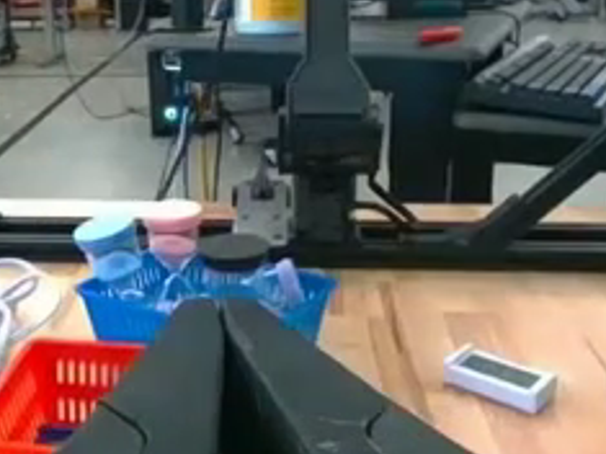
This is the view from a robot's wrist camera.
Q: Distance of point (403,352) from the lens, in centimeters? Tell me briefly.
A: 62.5 centimetres, roughly.
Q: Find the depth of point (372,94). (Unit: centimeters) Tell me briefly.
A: 106.5 centimetres, roughly.
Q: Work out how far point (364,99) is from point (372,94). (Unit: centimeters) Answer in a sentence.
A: The distance is about 33.8 centimetres.
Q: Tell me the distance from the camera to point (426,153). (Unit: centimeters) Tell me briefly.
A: 107.6 centimetres.
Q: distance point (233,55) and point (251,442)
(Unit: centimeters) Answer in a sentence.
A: I get 103.1 centimetres.
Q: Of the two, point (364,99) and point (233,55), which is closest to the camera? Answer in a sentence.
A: Point (364,99) is nearer.
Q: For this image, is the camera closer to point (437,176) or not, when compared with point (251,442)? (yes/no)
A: No.
